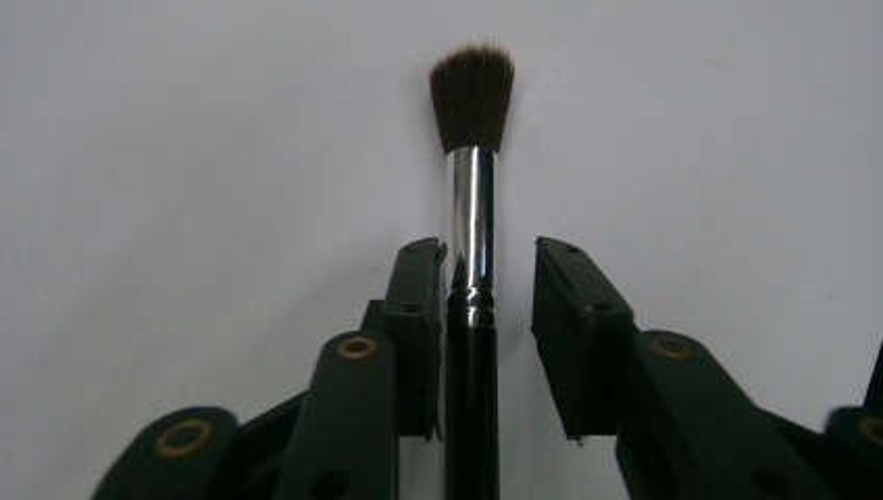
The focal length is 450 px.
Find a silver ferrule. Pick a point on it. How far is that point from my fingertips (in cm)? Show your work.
Where the fingertips would meet: pixel (480, 279), depth ≈ 11.4 cm
Silver ferrule: pixel (469, 167), depth ≈ 10.0 cm
Forward = object depth - fingertip depth = 10.0 - 11.4 = -1.4 cm
Right of the fingertips ≈ -0.3 cm
Down from the fingertips ≈ -2.6 cm
Straight-line distance = √(forward² + right² + down²) = √((-1.4)² + (-0.3)² + (-2.6)²) = 3.0 cm
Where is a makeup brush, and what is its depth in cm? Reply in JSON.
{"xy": [469, 78], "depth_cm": 10.6}
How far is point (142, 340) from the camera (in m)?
0.11
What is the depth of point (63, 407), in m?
0.10
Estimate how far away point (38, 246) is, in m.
0.11
